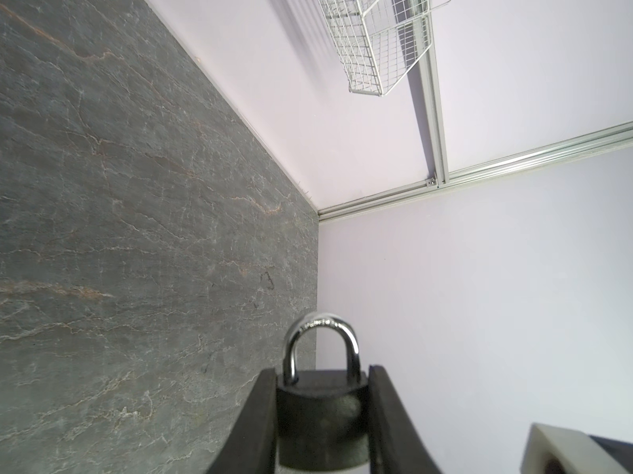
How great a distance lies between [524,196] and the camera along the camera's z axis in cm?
68.4

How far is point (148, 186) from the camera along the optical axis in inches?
14.01

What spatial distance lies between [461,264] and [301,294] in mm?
415

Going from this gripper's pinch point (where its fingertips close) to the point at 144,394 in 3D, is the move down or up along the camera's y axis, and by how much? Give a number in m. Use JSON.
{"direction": "down", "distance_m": 0.118}

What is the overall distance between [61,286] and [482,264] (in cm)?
77.1

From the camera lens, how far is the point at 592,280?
55.9 cm

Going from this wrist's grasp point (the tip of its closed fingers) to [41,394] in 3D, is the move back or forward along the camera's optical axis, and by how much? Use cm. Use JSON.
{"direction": "forward", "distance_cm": 13.8}

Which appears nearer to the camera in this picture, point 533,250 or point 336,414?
point 336,414

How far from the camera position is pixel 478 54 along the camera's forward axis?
0.49m

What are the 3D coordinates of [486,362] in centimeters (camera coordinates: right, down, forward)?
(37.0, 25.5, 58.3)

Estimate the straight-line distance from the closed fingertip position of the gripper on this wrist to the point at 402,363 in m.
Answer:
0.64

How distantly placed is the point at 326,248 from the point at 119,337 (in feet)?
2.07

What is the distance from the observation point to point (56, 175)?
0.879 feet

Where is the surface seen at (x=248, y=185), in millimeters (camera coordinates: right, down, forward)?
(-143, -102, 561)

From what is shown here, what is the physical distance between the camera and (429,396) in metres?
0.60

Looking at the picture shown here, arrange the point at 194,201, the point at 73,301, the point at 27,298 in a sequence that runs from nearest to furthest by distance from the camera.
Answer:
the point at 27,298, the point at 73,301, the point at 194,201

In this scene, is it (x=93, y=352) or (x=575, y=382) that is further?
(x=575, y=382)

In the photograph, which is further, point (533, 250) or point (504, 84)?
point (533, 250)

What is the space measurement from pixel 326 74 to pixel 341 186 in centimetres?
33.5

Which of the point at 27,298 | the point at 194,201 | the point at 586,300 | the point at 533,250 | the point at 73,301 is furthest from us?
the point at 533,250

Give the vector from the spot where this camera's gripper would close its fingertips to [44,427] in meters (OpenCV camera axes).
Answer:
(-0.233, 0.103, 0.135)

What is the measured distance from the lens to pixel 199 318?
39.0 centimetres

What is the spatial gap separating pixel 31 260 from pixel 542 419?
802 mm

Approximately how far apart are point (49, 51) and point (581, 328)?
93.1 cm

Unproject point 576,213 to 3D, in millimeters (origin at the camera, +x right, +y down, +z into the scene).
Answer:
(605, -52, 619)

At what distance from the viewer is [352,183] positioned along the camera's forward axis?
0.82 m

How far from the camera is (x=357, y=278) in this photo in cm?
78.4
